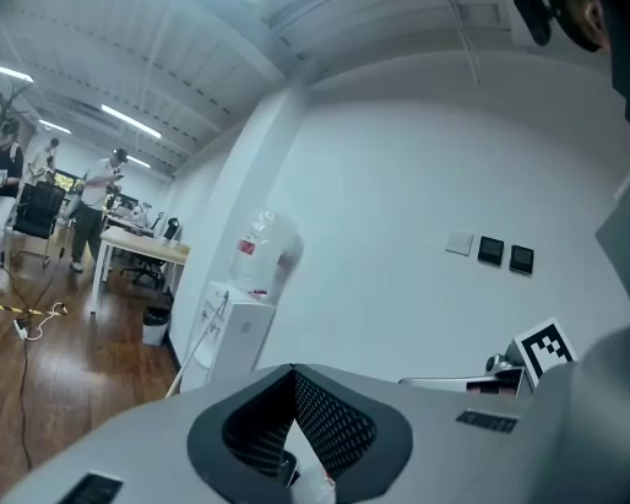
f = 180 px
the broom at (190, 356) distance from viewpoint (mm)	640
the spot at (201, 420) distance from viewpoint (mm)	43
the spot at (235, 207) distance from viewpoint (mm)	1140
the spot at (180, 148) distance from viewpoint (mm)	3314
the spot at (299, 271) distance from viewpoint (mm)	982
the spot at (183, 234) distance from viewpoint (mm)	2467
